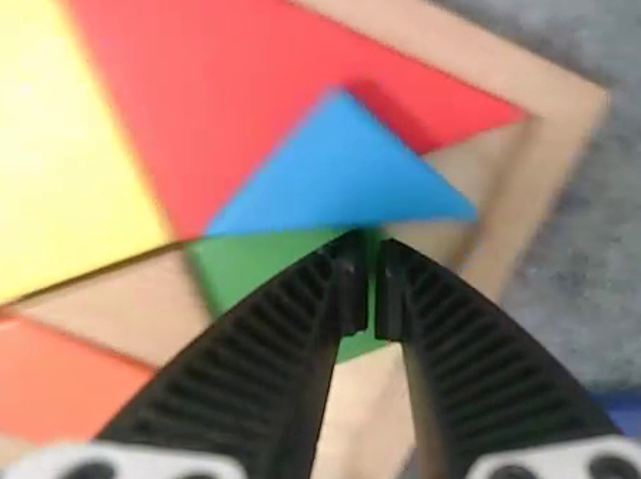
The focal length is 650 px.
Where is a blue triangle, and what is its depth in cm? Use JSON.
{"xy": [337, 173], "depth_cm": 12.3}
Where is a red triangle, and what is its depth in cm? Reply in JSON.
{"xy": [223, 52], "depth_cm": 11.9}
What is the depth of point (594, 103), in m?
0.124
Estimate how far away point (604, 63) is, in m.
0.132
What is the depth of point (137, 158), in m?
0.123
